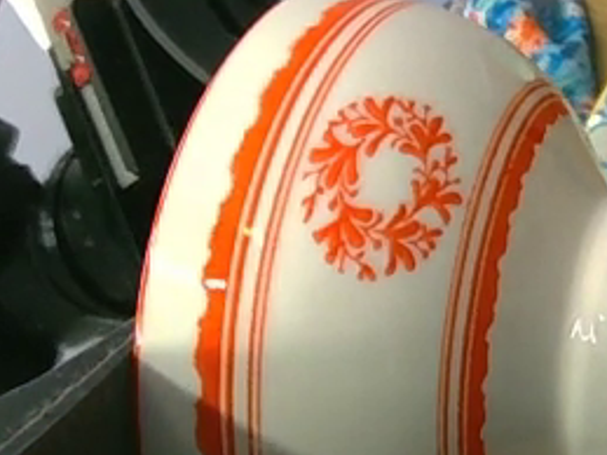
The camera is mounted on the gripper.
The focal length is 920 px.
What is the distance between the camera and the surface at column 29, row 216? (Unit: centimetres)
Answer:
31
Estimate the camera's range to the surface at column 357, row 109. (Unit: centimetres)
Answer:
12
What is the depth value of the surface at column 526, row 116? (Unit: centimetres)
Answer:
13
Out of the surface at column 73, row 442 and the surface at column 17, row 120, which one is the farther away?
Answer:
surface at column 17, row 120
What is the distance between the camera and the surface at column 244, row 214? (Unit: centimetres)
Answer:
12
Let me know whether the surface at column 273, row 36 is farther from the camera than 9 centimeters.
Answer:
yes
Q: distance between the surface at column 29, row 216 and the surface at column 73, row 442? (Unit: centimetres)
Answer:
21
